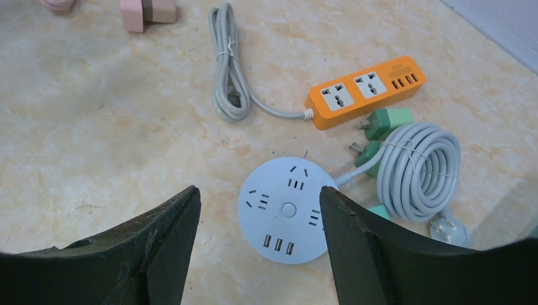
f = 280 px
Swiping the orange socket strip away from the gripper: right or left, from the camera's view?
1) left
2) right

2

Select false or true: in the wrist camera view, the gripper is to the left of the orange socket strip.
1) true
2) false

1

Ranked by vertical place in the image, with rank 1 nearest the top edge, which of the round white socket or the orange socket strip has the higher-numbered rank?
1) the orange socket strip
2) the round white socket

2

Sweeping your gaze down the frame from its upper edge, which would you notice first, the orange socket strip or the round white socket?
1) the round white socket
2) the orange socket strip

2

